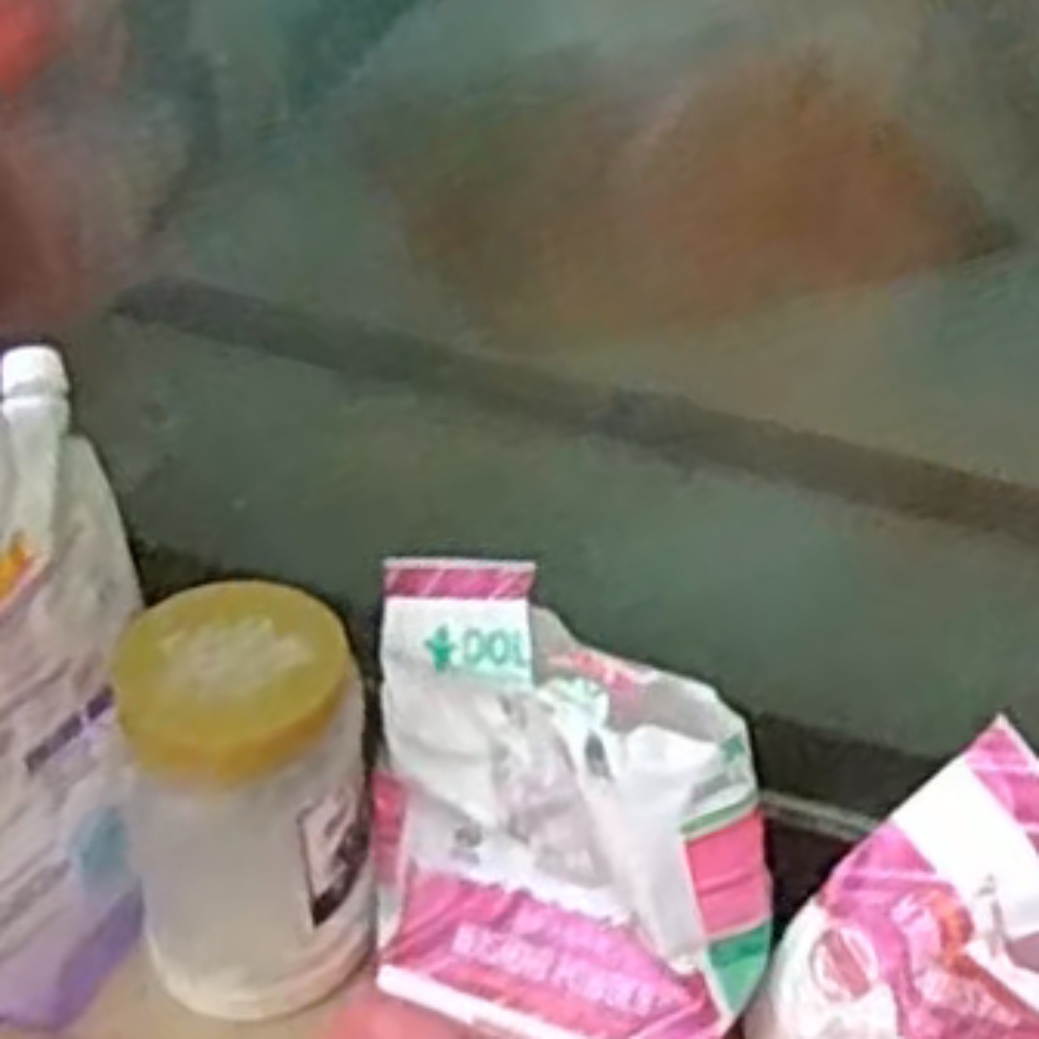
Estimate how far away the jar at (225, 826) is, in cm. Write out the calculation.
Endpoints: (222, 580), (273, 1021)
Real span ≈ 19.1 cm
Span in the image = √((273 − 222)² + (1021 − 580)²) = 444 px
Focal length ≈ 1950 px
Depth = focal length × real span ÷ span in the image = 1950 × 19.1 ÷ 444 = 83.9 cm
